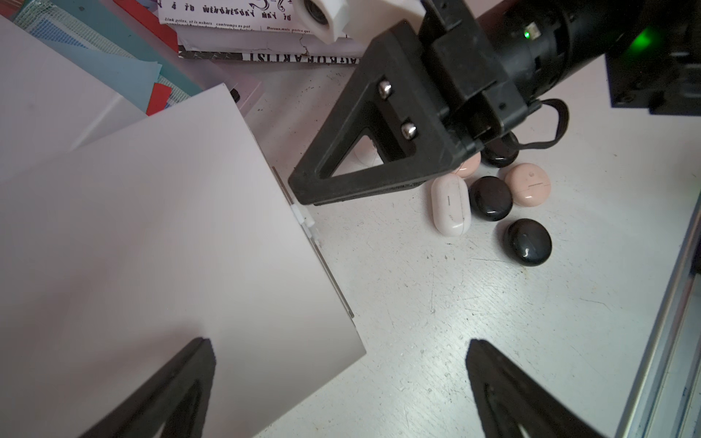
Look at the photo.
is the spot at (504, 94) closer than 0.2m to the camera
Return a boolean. true
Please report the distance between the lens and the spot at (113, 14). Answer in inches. 10.7in
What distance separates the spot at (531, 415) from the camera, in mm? 67mm
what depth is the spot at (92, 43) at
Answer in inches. 10.1in
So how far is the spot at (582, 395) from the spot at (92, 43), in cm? 60.4cm
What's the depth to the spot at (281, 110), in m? 0.301m
